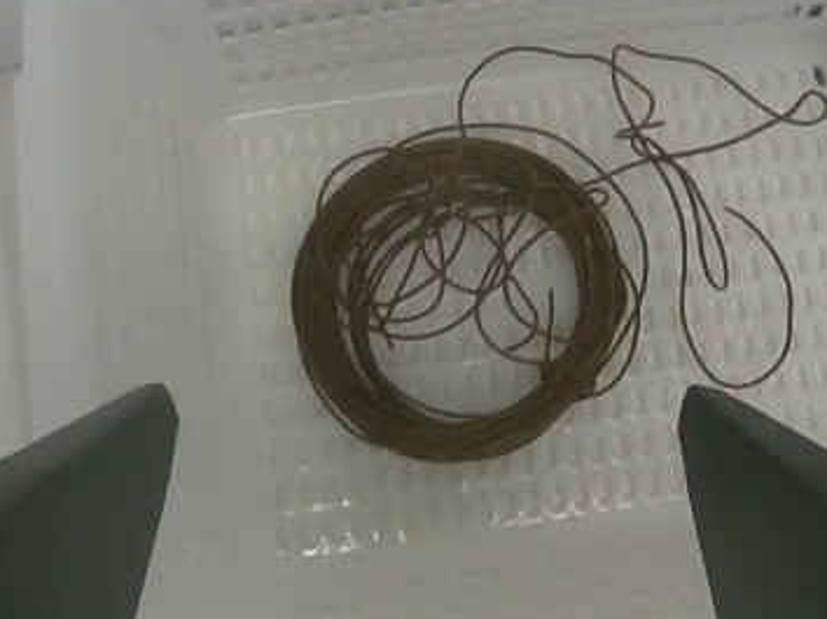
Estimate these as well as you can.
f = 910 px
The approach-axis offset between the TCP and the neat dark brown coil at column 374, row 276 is 0.161 metres.
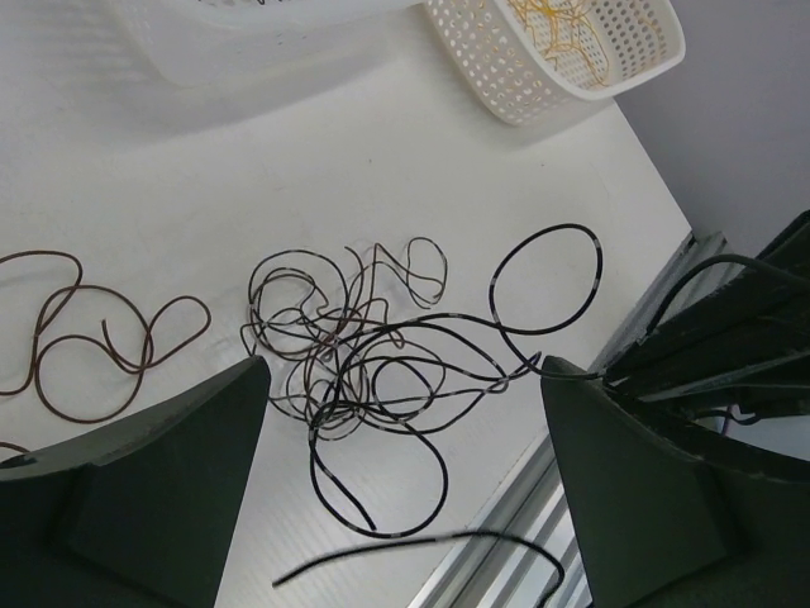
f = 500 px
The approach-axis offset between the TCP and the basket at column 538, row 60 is 0.333 metres.
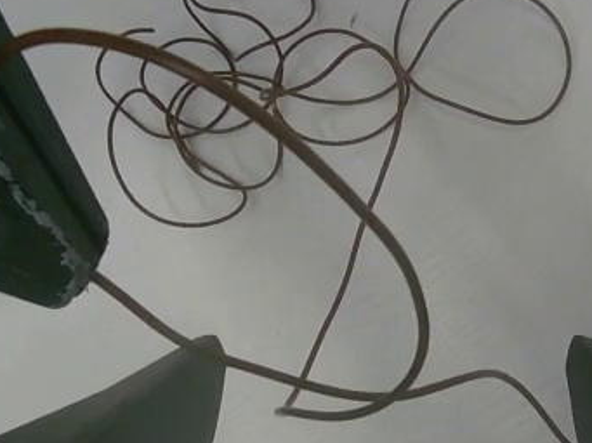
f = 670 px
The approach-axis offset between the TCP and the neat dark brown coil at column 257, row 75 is 0.190 metres.
